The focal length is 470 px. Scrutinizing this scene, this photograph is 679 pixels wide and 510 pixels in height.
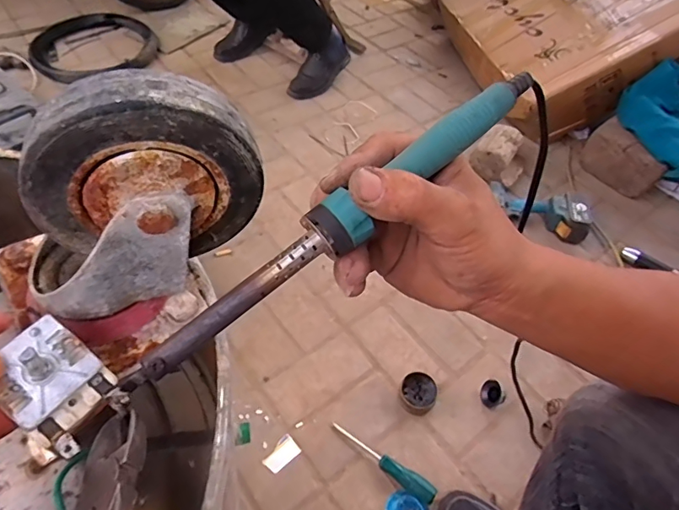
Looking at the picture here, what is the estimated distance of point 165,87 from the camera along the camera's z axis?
0.589 ft

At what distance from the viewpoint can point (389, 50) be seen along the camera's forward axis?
1599 millimetres

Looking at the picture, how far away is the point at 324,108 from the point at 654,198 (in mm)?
919

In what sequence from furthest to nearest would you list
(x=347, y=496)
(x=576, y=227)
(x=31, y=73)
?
1. (x=31, y=73)
2. (x=576, y=227)
3. (x=347, y=496)

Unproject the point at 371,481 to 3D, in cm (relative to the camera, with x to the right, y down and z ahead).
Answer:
(5.0, 35.4, 77.3)

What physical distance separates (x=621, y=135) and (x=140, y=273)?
49.53 inches

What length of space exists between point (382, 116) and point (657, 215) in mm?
764

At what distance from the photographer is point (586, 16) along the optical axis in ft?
4.038

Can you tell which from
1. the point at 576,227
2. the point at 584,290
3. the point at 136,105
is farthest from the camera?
the point at 576,227

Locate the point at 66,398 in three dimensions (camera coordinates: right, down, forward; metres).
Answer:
(-0.112, 0.058, 0.198)

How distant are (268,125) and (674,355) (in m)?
1.146

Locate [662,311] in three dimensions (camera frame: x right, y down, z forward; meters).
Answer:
(0.206, 0.036, 0.304)

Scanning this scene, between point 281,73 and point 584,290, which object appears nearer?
point 584,290

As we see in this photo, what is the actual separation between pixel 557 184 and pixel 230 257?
835 millimetres

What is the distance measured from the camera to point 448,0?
1.462 meters

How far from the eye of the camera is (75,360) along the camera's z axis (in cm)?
20.4

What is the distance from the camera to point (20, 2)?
1576 millimetres

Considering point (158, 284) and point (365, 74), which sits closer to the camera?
point (158, 284)

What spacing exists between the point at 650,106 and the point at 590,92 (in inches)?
5.45

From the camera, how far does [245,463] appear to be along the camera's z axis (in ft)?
2.545

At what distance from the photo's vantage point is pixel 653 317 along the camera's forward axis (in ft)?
0.982

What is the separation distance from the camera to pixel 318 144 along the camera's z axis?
127.6 centimetres

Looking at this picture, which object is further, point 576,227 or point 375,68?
point 375,68
